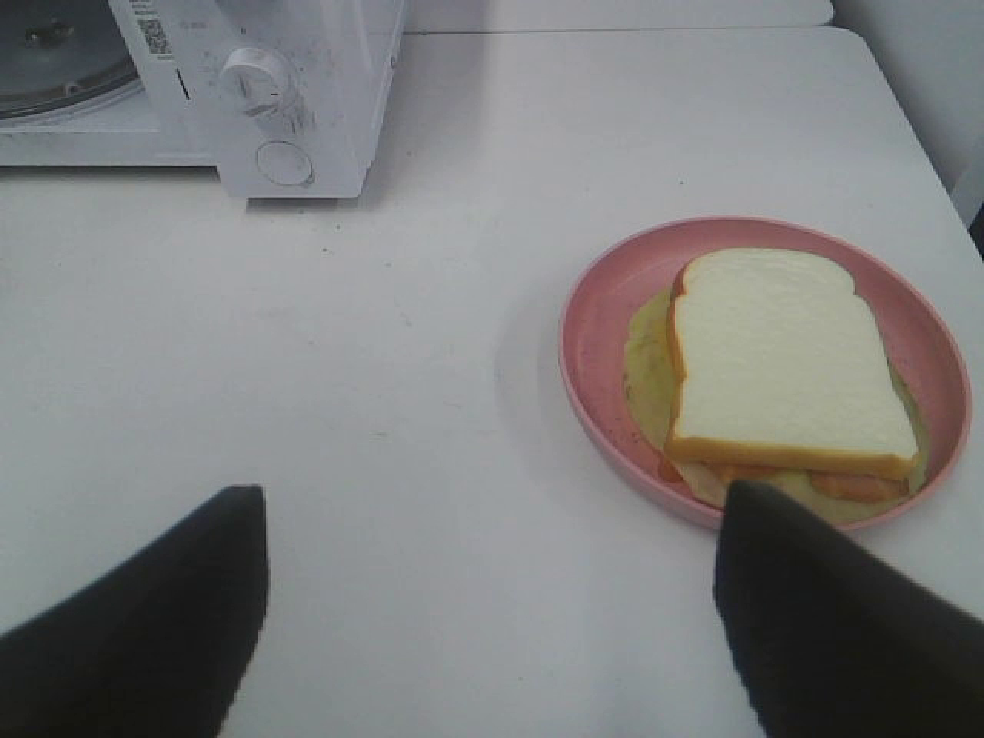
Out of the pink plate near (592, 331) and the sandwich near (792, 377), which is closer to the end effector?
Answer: sandwich
